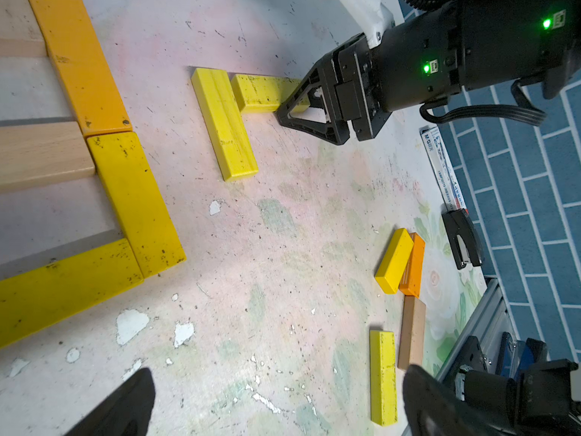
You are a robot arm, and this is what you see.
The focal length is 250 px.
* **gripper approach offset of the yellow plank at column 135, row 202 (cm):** 9
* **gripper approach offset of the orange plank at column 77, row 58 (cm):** 13
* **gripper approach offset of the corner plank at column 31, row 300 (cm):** 4
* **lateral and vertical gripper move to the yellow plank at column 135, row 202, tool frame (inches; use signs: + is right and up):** (-4, 1)
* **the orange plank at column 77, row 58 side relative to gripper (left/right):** left
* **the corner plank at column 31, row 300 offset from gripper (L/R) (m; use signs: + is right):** -0.13
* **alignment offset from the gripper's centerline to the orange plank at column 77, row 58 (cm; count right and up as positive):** (-13, 10)
